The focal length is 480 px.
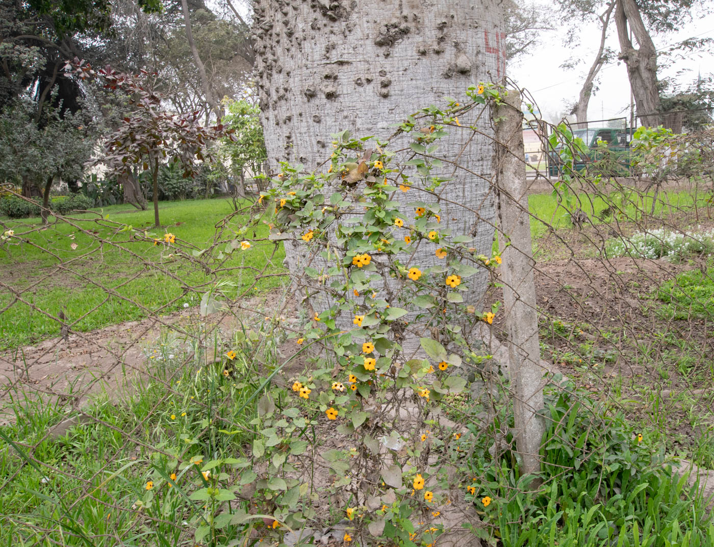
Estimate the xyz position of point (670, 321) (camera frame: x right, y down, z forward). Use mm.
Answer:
(2023, 311, 3090)

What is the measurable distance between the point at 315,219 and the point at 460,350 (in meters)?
1.01

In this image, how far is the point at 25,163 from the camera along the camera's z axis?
39.2 ft

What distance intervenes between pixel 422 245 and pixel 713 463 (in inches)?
59.7

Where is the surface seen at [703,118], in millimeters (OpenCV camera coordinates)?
(10809, -4835, 14977)

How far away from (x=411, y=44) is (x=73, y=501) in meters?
2.40

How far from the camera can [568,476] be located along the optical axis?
5.65 ft

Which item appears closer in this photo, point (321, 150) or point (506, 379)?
point (506, 379)

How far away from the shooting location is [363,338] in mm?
1281

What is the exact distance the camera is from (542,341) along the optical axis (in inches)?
125

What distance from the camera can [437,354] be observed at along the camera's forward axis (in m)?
1.30

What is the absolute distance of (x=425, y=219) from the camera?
4.69 feet

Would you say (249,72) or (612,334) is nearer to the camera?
(612,334)

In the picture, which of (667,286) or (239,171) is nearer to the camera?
(667,286)

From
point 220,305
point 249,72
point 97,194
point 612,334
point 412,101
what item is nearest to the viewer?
point 220,305

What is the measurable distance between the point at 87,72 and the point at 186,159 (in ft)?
6.69

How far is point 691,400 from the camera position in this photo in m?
2.31

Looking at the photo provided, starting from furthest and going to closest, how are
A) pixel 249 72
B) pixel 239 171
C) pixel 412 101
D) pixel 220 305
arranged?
pixel 249 72 → pixel 239 171 → pixel 412 101 → pixel 220 305

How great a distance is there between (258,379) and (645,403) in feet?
5.90

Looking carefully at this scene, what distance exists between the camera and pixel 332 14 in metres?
2.31

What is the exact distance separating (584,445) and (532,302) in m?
0.52

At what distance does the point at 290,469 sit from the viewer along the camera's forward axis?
1.73 meters

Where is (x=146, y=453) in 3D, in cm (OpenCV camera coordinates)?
(-88, 76, 201)
